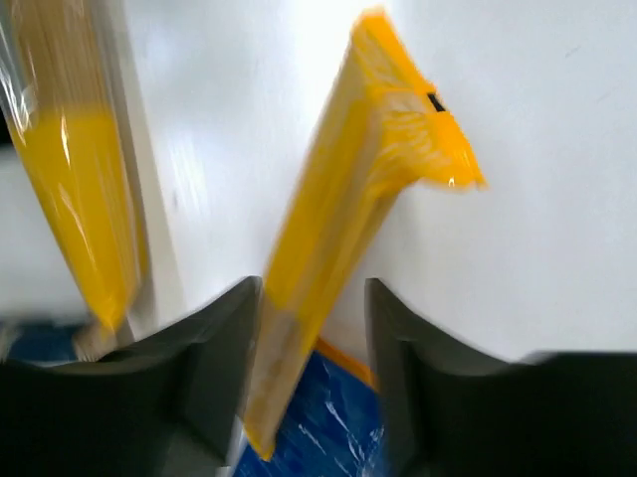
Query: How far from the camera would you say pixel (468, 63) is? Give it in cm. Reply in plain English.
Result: 28.0 centimeters.
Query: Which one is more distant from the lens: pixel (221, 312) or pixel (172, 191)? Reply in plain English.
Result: Pixel (172, 191) lies farther out.
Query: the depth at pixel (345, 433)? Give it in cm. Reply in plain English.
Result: Depth: 29.5 centimeters.
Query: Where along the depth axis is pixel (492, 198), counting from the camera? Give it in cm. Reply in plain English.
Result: I'd estimate 29.7 centimeters.
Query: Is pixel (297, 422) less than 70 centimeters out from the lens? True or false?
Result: True.
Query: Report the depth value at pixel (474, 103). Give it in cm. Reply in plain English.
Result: Somewhere near 28.5 centimeters.
